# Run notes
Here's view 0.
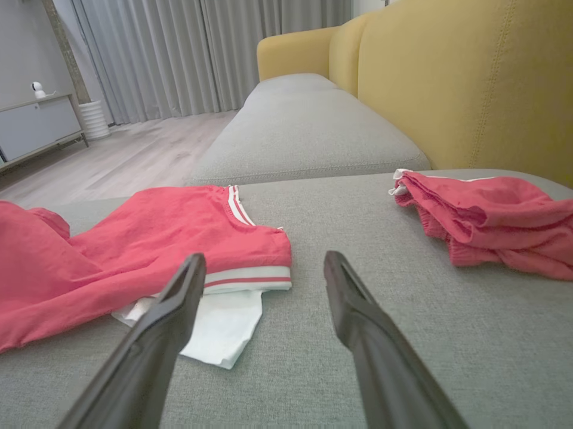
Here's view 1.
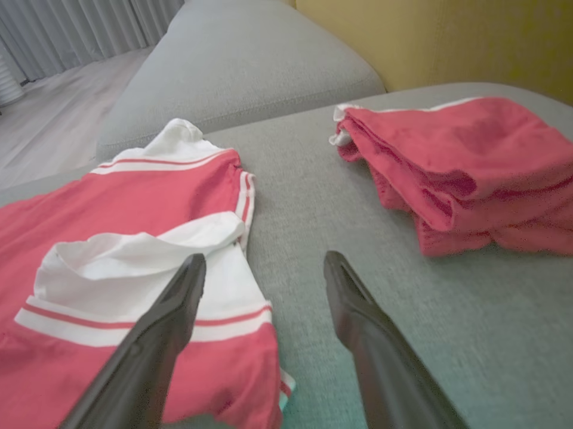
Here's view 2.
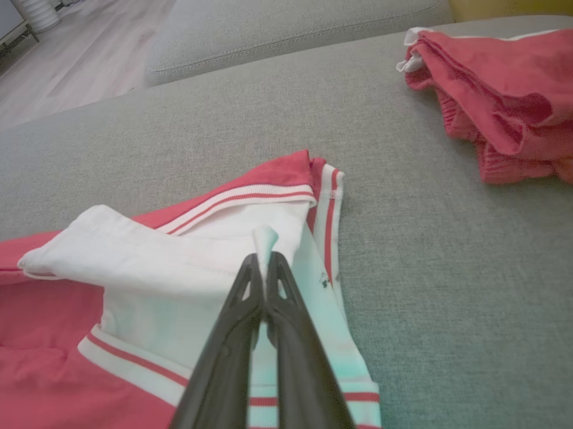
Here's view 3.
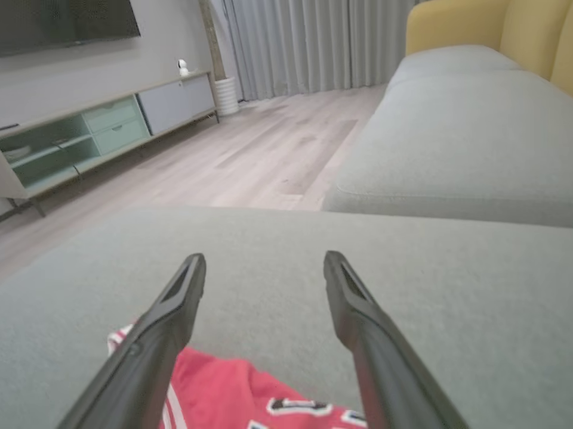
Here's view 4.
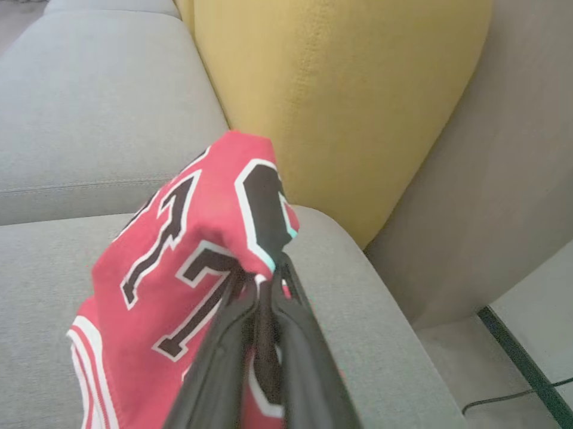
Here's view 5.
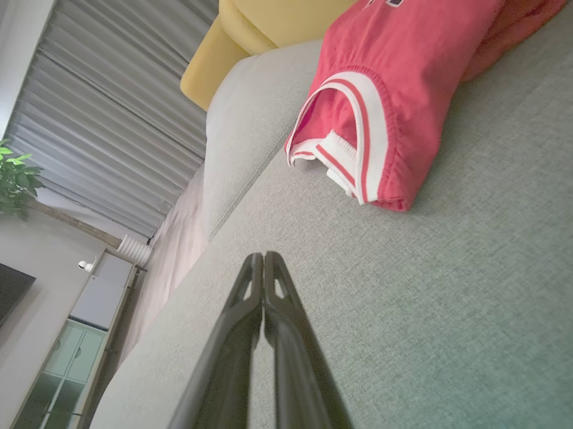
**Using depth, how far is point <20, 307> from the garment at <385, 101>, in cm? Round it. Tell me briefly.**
Just about 312cm.

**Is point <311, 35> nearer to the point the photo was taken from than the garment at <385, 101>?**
no

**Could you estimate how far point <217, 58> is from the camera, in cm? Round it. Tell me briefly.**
Maybe 257cm.

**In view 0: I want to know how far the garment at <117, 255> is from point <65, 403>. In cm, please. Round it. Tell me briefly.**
Just about 16cm.

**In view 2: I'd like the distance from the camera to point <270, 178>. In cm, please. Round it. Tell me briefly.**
18cm, roughly.

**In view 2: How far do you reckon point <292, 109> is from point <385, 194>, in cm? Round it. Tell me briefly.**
Close to 12cm.

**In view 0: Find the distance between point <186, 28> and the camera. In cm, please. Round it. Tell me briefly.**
Estimated at 334cm.

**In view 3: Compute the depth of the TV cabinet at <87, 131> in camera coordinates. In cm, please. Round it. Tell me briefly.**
It's 187cm away.

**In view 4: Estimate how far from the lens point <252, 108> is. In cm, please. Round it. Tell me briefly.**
The depth is 54cm.

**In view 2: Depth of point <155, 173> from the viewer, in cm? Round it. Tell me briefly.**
It's roughly 24cm from the lens.

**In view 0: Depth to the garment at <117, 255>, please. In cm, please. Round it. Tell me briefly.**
Its depth is about 30cm.

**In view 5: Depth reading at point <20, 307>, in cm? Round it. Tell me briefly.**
It's about 216cm away.

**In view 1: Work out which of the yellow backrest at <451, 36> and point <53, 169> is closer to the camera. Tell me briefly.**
The yellow backrest at <451, 36> sits closer.

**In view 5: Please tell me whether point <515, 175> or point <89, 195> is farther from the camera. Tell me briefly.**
Point <89, 195> is more distant.

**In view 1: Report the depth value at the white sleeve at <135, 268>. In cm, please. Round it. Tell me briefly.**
17cm.

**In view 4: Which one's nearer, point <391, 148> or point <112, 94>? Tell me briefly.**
Point <391, 148> is nearer.

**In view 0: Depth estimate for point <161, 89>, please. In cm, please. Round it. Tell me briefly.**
Depth: 362cm.

